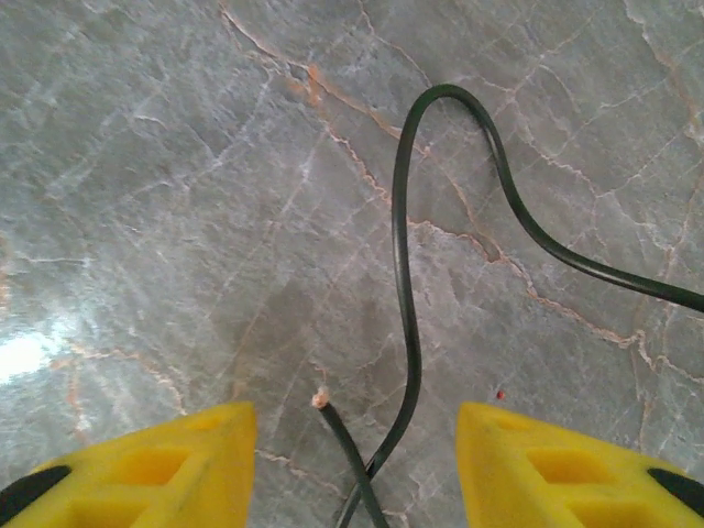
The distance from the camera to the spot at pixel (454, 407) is 12 cm.
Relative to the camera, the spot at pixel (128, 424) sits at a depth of 11 cm.
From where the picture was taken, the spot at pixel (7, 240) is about 10 cm away.
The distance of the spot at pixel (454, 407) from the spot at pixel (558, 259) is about 5 cm.
